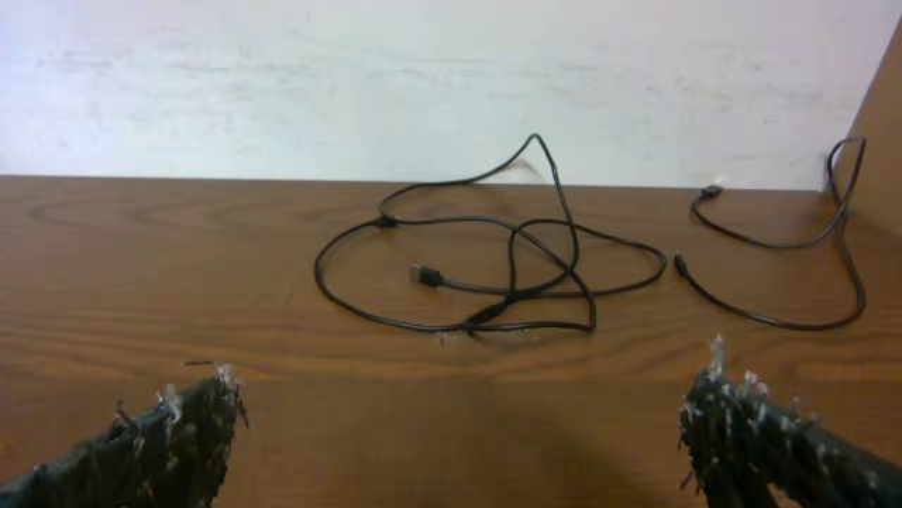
Please estimate the fingertips' distance from the small plug at pixel column 427, row 275. Tell me briefly.
Answer: Something like 32.4cm.
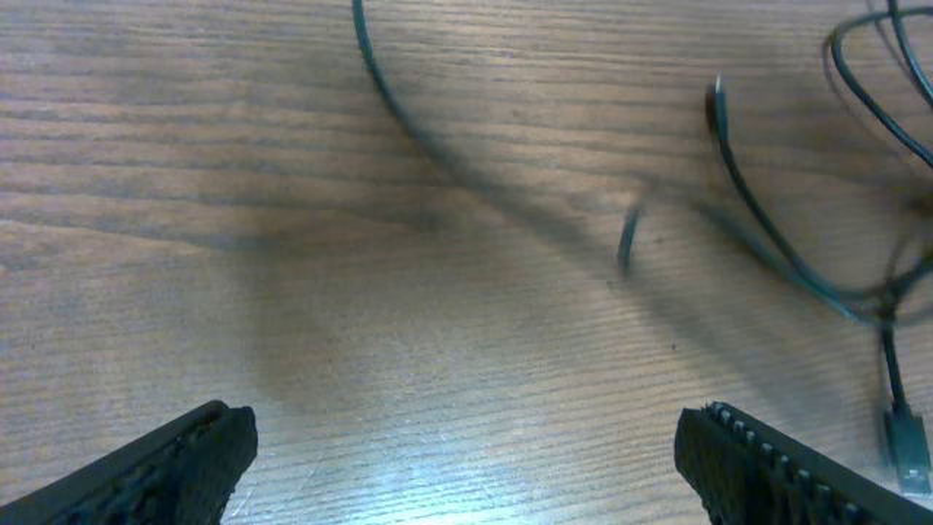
Please estimate the fingertips' distance from the plug at pixel column 908, row 446. Tell me briefly.
Answer: Something like 28.6cm.
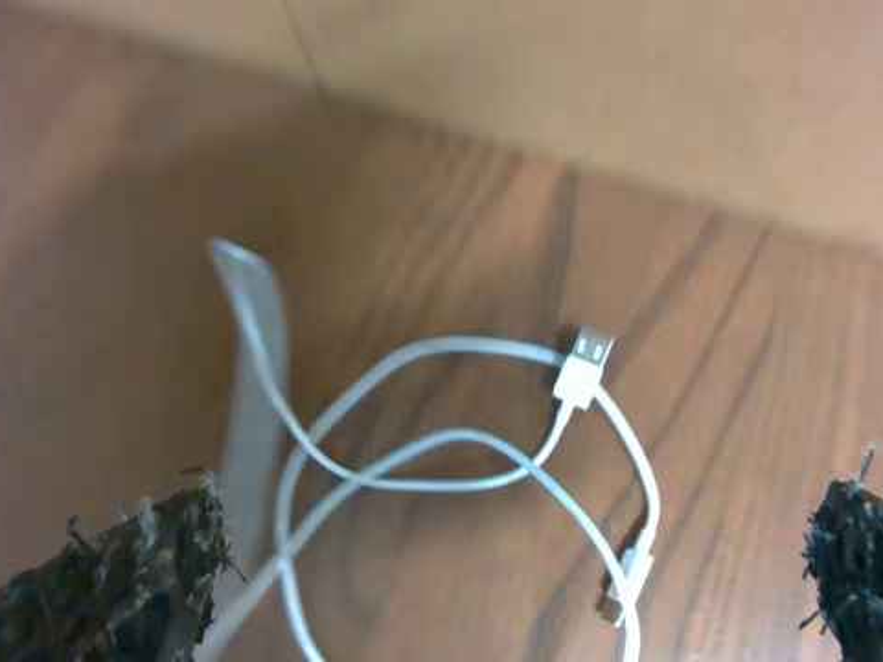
Please estimate the fingertips' distance from the plug at pixel column 578, row 377. Tell me briefly.
Answer: Something like 11.6cm.
